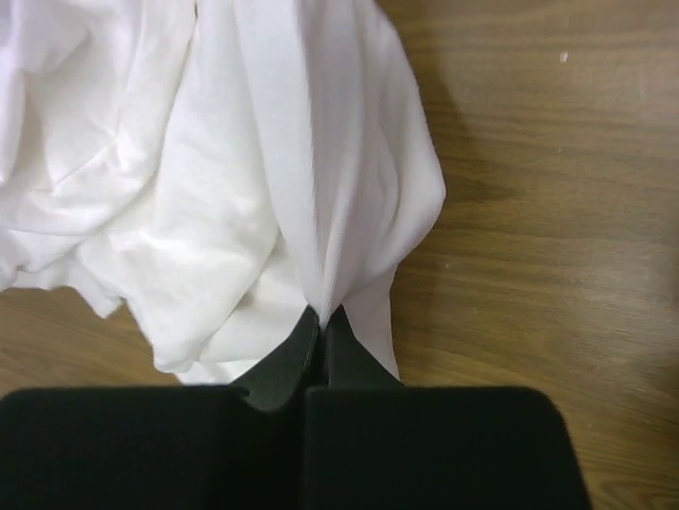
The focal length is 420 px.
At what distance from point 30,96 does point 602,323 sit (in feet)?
0.869

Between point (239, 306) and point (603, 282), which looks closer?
point (603, 282)

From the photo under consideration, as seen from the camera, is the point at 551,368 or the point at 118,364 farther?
the point at 118,364

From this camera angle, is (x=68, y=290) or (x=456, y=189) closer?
(x=456, y=189)

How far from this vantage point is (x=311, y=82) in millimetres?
119

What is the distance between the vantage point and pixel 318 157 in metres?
0.122

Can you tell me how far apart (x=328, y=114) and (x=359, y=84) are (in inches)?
0.57

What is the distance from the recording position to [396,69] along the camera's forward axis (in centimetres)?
14.1

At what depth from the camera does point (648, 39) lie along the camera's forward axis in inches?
5.39

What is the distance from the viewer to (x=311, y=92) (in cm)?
11.9

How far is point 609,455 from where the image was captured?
0.190 metres

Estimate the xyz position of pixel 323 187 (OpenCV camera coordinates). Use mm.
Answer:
(-6, -21, 124)

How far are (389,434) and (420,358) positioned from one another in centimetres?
18.8

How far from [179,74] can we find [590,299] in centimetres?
19.4

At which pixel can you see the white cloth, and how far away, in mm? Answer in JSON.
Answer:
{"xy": [324, 312], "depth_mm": 127}

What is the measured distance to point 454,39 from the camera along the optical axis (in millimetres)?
159

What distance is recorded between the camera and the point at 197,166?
0.170 metres

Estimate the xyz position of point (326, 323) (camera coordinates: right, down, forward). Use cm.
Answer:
(-0.5, 1.9, 12.2)
